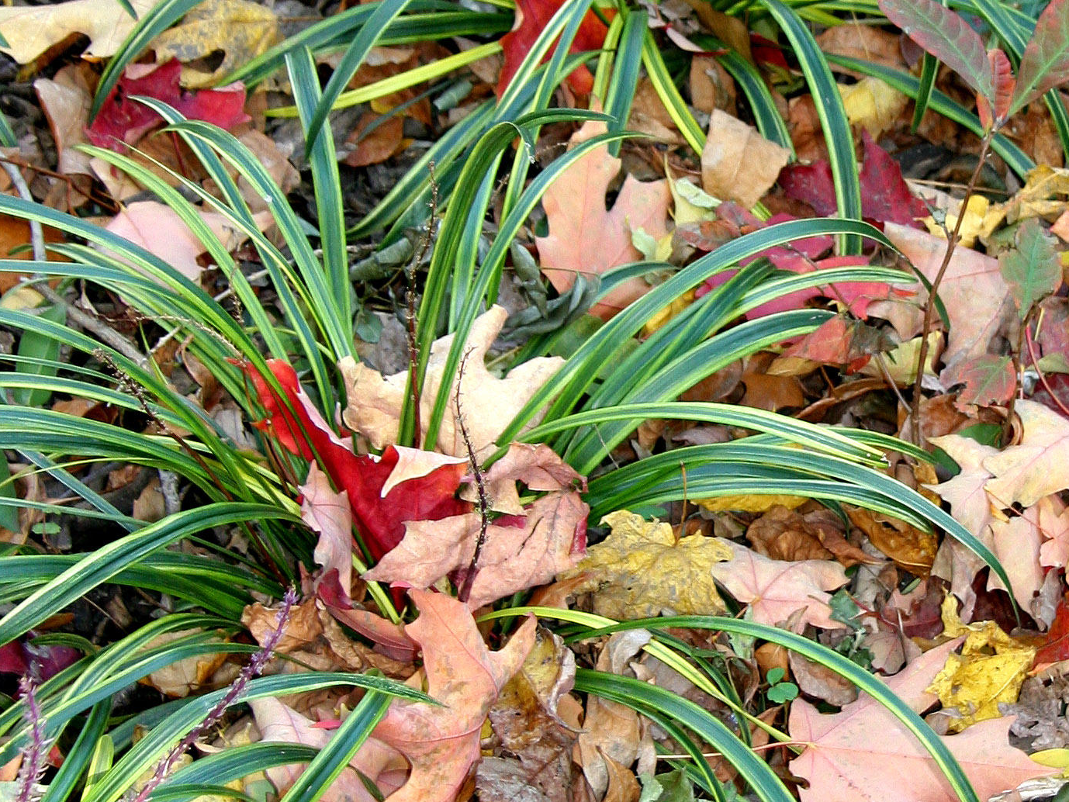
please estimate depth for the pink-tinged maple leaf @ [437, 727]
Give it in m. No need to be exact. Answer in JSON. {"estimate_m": 0.54}
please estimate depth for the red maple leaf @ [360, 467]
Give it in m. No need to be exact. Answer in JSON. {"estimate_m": 0.55}
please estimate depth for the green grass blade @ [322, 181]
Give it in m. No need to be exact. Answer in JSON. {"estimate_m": 0.64}
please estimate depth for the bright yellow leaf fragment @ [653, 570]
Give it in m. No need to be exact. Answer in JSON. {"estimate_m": 0.60}
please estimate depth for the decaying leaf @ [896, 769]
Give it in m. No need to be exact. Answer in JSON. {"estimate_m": 0.56}
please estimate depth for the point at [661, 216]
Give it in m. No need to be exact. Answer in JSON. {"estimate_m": 0.70}
